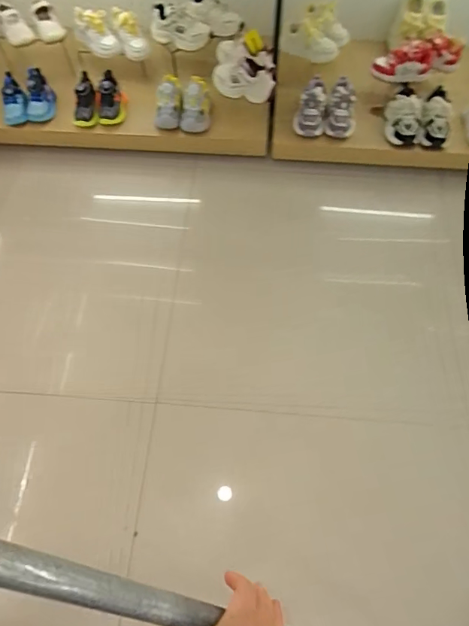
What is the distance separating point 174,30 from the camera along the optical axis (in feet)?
4.36

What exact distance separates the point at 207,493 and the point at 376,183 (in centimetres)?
107.8

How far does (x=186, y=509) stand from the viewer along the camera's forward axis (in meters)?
1.03

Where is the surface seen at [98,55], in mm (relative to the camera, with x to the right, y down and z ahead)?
(-449, -847, 1425)

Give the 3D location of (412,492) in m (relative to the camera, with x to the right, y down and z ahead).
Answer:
(0.403, 0.406, 0.981)

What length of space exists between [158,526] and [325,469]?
0.41 meters

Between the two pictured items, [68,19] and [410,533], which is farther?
[68,19]

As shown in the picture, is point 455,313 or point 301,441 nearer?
point 301,441

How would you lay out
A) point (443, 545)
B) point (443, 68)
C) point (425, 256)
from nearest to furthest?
point (443, 545)
point (443, 68)
point (425, 256)

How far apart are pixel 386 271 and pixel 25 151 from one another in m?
1.60

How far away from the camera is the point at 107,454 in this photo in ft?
3.47

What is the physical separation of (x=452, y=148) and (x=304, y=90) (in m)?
0.46

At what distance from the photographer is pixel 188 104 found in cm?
132.0

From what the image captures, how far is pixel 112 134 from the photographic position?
53.19 inches

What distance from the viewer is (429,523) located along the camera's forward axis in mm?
953

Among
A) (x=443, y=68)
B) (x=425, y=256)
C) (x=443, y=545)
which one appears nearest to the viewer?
(x=443, y=545)

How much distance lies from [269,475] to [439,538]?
0.39m

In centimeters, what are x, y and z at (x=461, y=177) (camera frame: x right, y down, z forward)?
(71.7, -42.7, 137.0)

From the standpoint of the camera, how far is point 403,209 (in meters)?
1.85

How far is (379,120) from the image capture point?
1.33 meters

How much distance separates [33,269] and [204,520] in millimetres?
1118

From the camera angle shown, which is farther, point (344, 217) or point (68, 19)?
point (344, 217)

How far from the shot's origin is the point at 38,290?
64.80 inches
